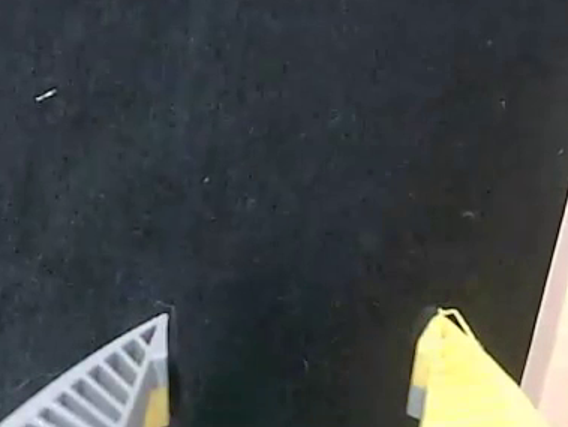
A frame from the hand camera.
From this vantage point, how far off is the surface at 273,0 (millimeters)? 158
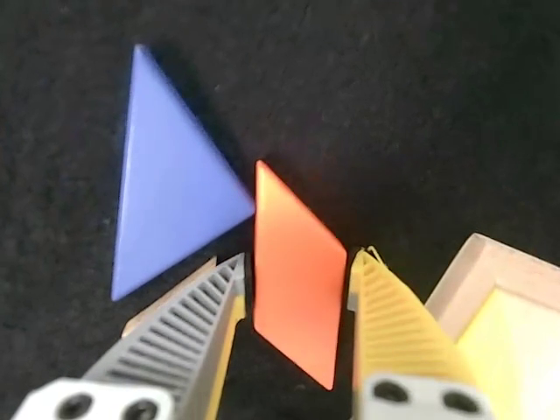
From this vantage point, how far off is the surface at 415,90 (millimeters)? 95
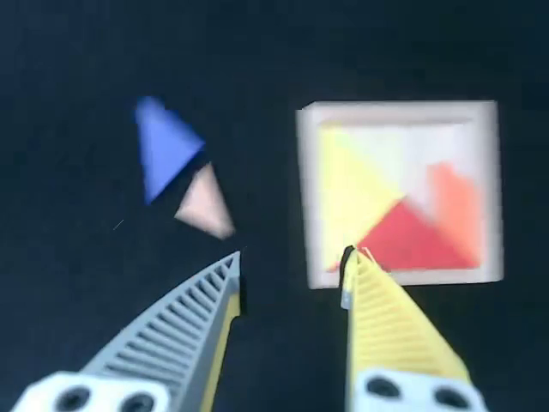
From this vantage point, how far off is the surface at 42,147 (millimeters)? 249
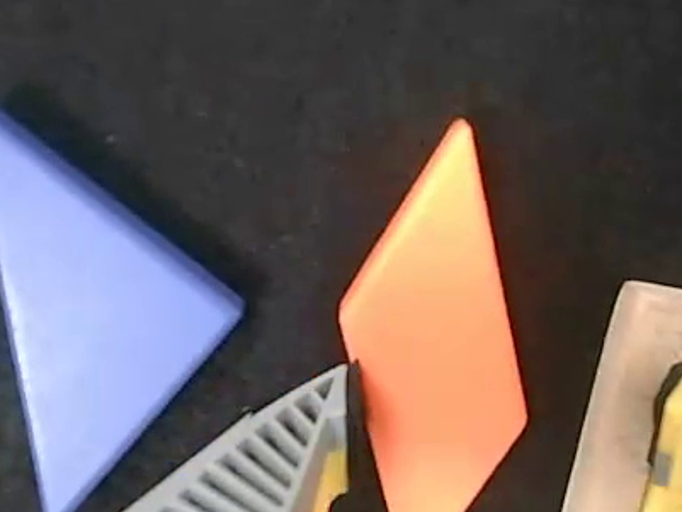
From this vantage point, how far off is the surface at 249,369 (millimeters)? 121
